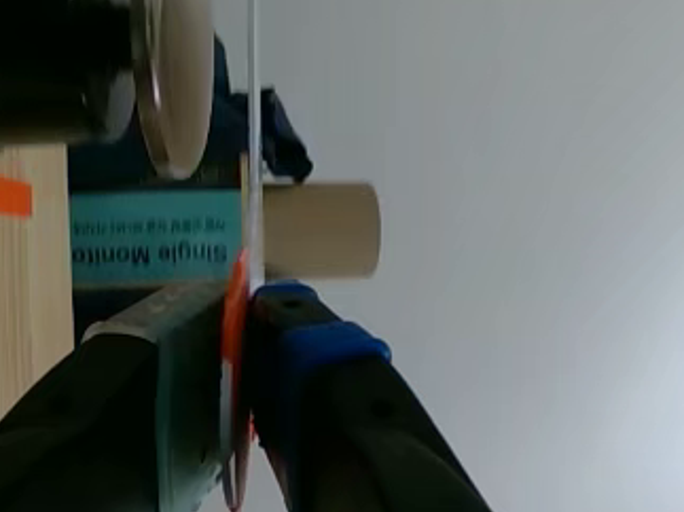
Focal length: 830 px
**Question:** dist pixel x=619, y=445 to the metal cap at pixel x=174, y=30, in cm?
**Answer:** 162.2 cm

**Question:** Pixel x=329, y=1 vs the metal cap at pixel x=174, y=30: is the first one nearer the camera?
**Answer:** no

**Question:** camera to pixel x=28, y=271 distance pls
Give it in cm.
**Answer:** 45.7 cm

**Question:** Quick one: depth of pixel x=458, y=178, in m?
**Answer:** 1.168 m

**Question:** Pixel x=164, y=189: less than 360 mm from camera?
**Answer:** no

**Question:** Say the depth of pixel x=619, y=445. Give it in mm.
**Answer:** 1600 mm

